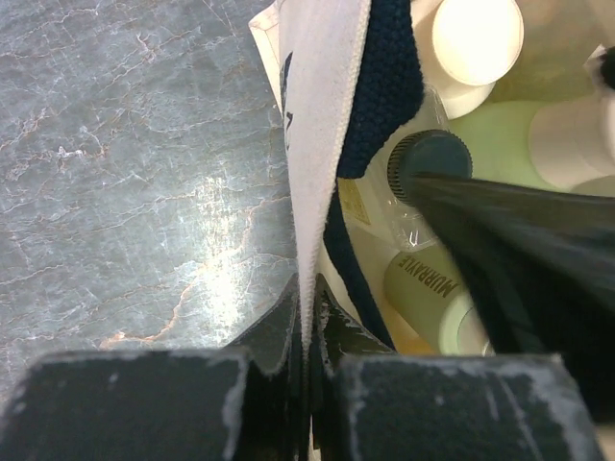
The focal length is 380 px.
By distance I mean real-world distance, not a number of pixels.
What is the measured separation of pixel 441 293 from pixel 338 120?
0.657 feet

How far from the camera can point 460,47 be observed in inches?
6.97

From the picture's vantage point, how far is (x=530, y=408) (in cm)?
3.0

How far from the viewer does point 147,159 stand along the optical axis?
0.31 meters

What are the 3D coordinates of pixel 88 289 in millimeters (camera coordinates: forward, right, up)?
(321, -194, -52)

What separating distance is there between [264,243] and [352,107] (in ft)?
0.86

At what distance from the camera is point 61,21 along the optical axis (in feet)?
0.95

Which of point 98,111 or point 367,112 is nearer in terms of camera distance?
point 367,112

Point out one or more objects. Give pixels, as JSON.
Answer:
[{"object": "canvas bag", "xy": [323, 96]}]

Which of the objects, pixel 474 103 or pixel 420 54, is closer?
pixel 420 54

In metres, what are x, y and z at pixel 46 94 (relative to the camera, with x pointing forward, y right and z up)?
(0.295, -0.213, 0.108)

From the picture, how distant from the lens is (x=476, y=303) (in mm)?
108

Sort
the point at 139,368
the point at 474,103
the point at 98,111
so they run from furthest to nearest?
the point at 98,111
the point at 474,103
the point at 139,368

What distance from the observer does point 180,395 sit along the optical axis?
31mm

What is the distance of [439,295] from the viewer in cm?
25.1

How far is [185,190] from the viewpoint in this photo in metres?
0.32

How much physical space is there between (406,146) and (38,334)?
13.63 inches

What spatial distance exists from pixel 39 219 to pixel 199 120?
0.16 metres
